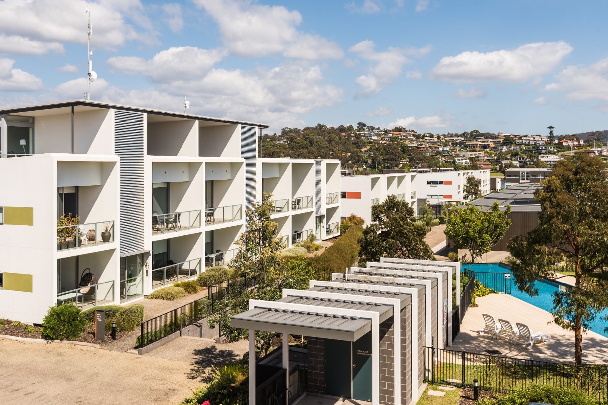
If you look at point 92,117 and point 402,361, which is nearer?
point 402,361

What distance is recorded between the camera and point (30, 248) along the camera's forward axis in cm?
2044

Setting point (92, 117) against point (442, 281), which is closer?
point (442, 281)

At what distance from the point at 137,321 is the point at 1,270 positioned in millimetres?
6418

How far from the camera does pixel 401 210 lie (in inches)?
1107

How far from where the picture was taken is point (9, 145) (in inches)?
1027

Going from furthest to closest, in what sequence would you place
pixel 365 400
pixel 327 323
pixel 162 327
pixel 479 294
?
pixel 479 294, pixel 162 327, pixel 365 400, pixel 327 323

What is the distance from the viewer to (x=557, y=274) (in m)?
34.0

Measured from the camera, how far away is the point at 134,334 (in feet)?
63.8

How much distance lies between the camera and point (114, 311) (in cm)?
1975

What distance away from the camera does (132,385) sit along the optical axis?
48.7 feet

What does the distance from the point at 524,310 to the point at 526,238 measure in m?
10.4

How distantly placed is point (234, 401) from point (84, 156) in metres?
13.4

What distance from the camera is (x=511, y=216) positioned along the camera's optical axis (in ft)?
134

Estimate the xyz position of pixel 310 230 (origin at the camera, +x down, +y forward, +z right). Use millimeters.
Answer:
(2252, 41531, 512)

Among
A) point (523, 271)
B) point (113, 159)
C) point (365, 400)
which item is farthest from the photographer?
point (113, 159)

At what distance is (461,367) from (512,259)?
404 centimetres

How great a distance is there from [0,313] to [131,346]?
7.19 metres

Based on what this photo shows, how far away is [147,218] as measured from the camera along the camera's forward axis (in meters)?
25.1

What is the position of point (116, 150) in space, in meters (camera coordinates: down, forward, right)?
(-2.41, 23.53, -8.60)

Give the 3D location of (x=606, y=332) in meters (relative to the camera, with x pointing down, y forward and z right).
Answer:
(5.64, 22.17, 13.11)

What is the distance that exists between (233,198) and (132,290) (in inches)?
404

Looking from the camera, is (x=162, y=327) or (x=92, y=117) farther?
(x=92, y=117)
